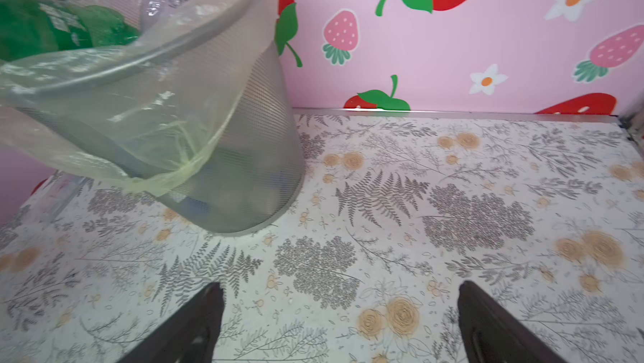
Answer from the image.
Calculate the end-effector-frame translation, excluding approach, that aligns the gripper with the green bottle. A rough figure will do. -> Left 26 cm and up 9 cm
Robot, how far forward along the tool axis is the green bottle from your fingertips? A rough figure will do. -> Roughly 23 cm
